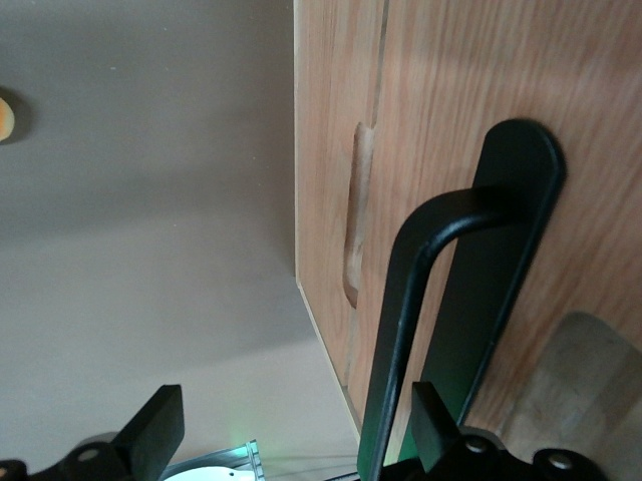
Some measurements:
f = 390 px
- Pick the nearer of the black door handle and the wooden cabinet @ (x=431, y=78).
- the black door handle
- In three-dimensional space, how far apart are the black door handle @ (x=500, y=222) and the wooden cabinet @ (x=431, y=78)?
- 6.8 cm
